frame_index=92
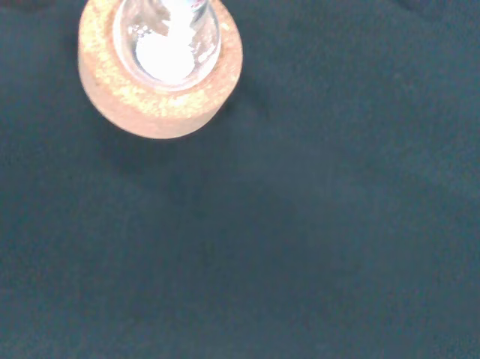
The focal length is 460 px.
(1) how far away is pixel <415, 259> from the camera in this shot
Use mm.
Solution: 279 millimeters
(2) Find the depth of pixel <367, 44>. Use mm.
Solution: 303 millimeters
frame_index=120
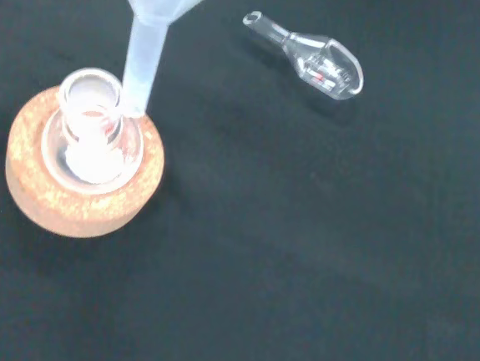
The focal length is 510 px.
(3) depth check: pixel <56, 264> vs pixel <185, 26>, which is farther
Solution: pixel <185, 26>
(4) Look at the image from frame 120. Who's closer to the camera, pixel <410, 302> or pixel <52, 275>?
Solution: pixel <52, 275>
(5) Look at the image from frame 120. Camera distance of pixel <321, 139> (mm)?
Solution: 387 millimeters
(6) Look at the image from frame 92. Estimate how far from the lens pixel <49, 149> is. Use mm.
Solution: 221 millimeters
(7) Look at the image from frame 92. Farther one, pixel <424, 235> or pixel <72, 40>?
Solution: pixel <424, 235>
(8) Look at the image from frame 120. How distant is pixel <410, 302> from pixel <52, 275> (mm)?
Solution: 245 millimeters
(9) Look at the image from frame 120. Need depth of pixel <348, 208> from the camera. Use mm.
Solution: 374 millimeters
